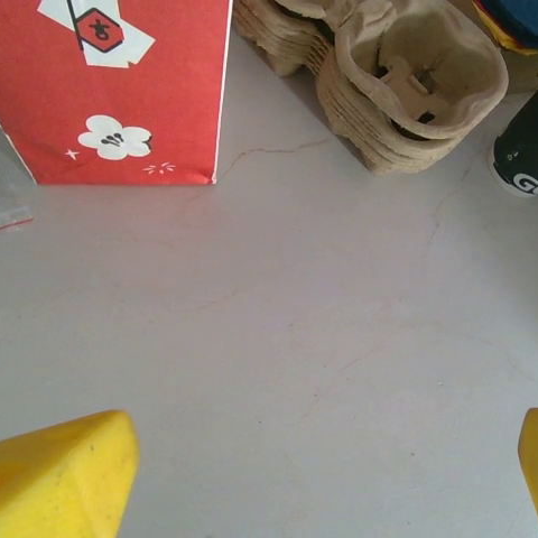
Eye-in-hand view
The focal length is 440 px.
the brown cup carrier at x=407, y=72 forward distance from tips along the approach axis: 11.3 in
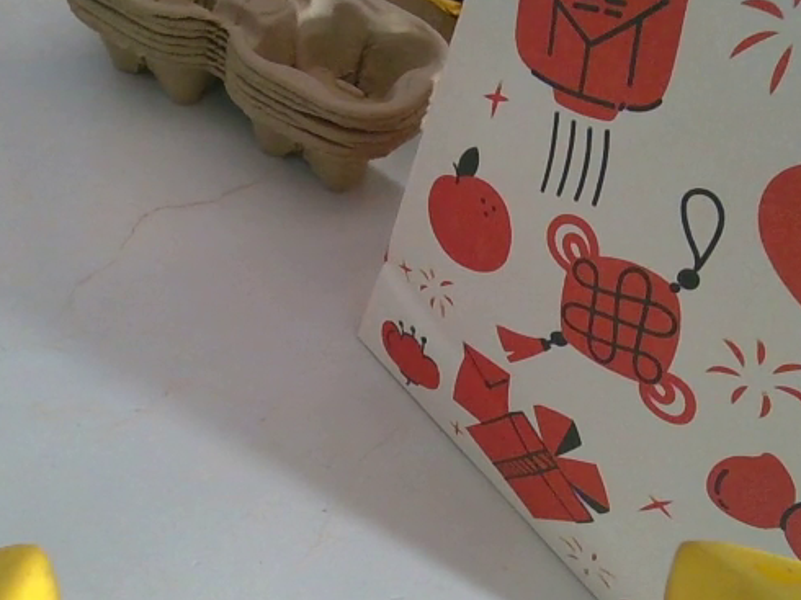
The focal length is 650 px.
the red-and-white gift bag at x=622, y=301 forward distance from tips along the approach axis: 3.7 in
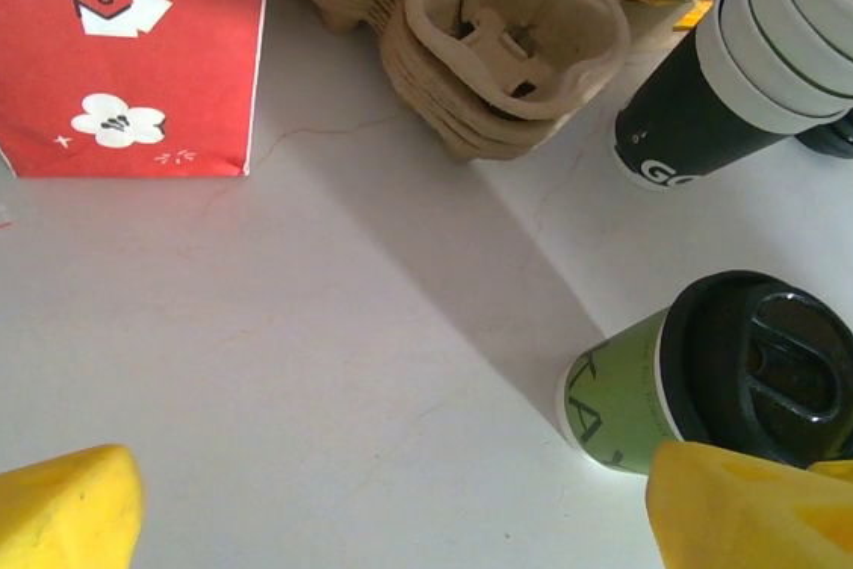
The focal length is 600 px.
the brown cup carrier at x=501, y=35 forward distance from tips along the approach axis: 11.1 in
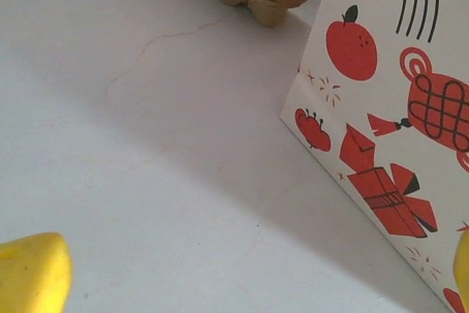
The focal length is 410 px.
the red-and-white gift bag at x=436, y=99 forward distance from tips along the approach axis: 3.8 in
